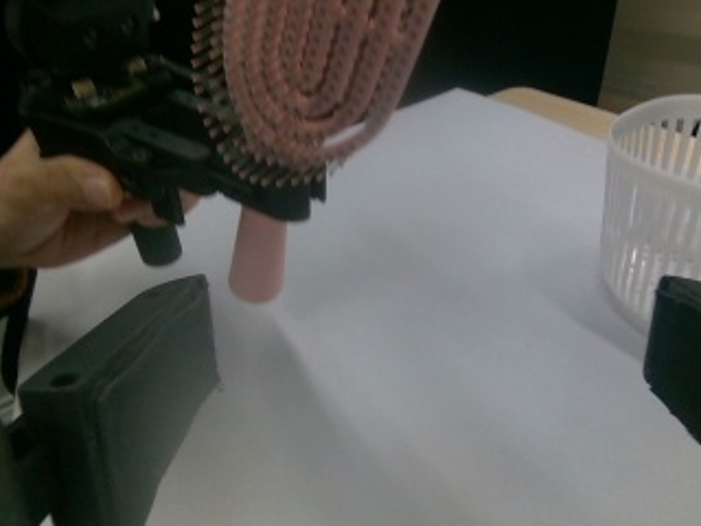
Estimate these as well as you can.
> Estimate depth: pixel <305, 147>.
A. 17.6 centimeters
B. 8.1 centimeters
A
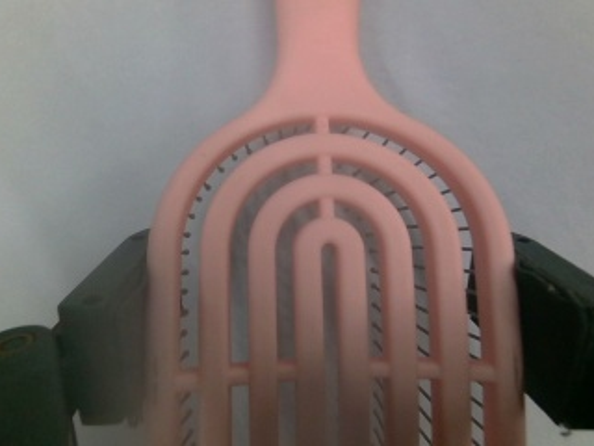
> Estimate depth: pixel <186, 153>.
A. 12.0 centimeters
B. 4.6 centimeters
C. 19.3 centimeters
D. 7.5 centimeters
A
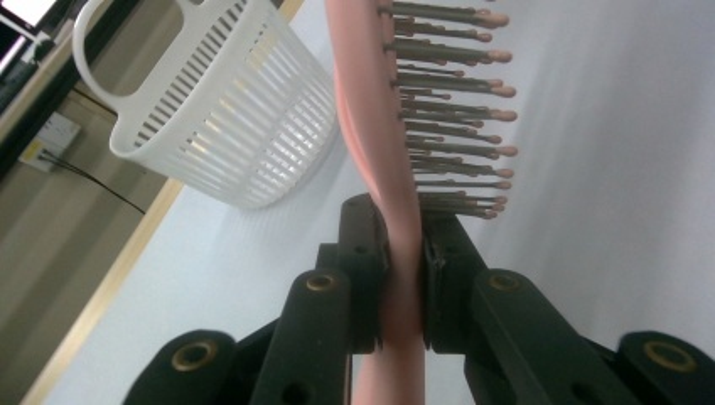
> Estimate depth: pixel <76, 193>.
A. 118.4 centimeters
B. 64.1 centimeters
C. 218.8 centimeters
A
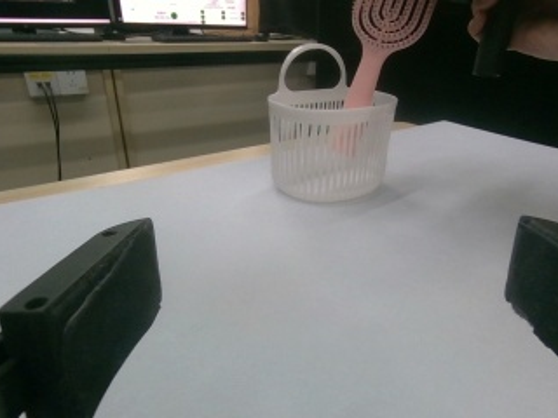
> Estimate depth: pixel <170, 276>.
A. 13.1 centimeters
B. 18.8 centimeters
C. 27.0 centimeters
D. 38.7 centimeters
C
